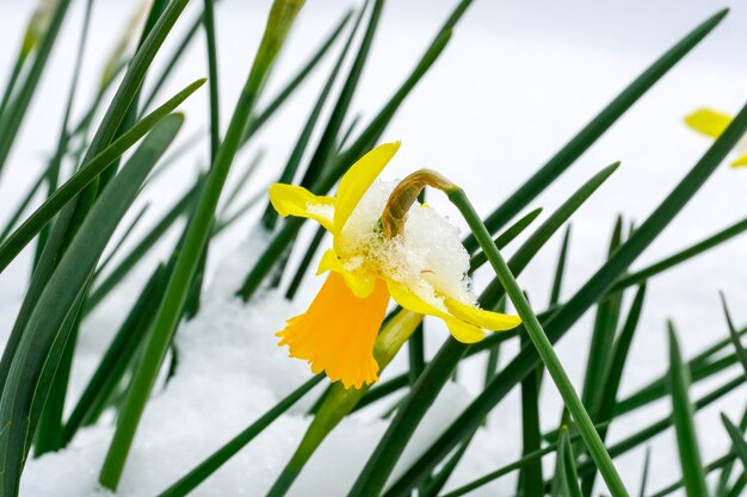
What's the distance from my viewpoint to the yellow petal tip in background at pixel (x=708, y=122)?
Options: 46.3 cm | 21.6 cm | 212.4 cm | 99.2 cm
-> 46.3 cm
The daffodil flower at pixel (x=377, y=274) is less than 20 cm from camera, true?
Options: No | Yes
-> No
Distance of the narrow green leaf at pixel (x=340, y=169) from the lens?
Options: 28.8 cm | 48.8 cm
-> 48.8 cm
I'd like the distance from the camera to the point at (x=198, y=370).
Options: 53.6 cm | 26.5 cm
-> 53.6 cm
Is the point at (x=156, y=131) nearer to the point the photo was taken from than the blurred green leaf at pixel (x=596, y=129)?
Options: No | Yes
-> Yes
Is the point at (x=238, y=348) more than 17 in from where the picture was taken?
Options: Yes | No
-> Yes
